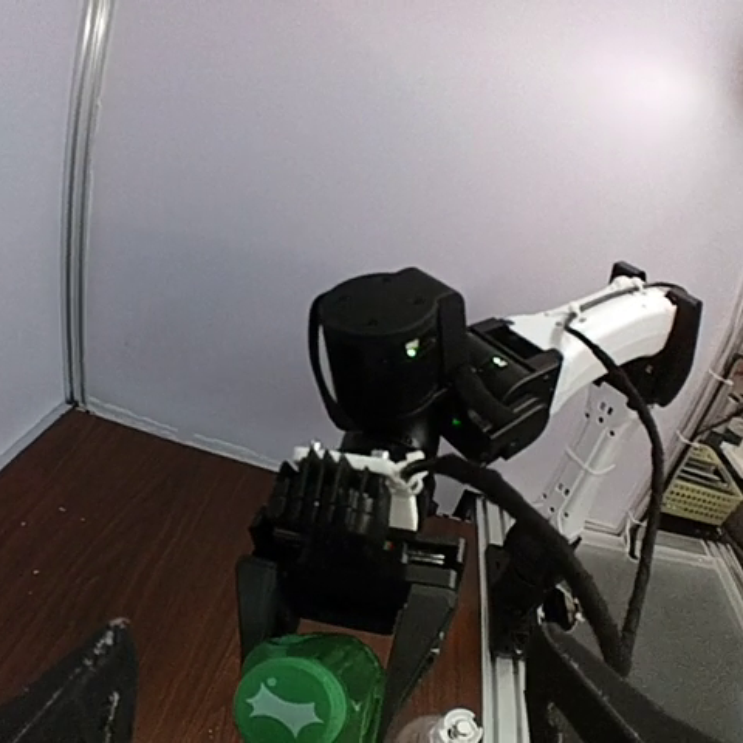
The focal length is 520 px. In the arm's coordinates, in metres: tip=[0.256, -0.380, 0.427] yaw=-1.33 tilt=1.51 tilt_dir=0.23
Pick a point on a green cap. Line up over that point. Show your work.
Green cap: pixel (307, 694)
Spot straight below the gripper: below the picture
Error right in the picture ≈ 0.001 m
Error up in the picture ≈ 0.017 m
Picture right, in the arm's axes = (cos(yaw), sin(yaw)) = (cos(-1.33), sin(-1.33)) = (0.238, -0.971)
Picture up, in the arm's axes = (-sin(yaw), cos(yaw)) = (0.971, 0.238)
Move = error right * picture right + error up * picture up = 0.001 * (0.238, -0.971) + 0.017 * (0.971, 0.238) = (0.017, 0.003) m
New position = tip + move = (0.256, -0.380) + (0.017, 0.003) = (0.273, -0.377) m
Length of the move = sqrt(0.017^2 + 0.003^2) = 0.017 m
Already lined up (within 0.02 m)? 0.017 < 0.02, so yes
